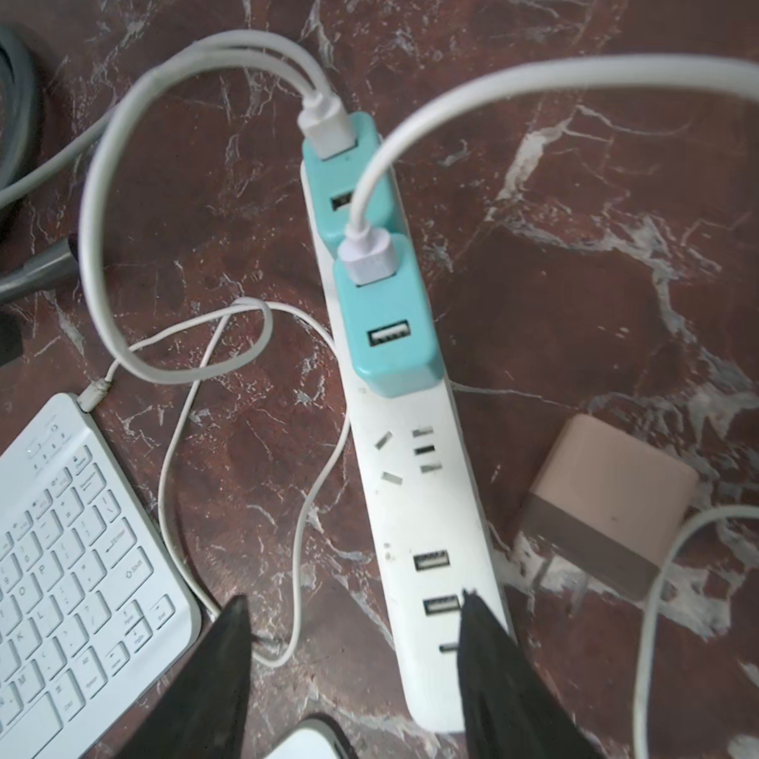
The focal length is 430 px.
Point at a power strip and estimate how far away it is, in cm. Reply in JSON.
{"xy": [419, 499], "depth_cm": 15.9}
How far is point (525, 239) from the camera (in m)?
0.188
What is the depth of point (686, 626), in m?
0.150
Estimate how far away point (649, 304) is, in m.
0.170
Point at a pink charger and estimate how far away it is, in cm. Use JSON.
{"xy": [608, 506], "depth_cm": 14.0}
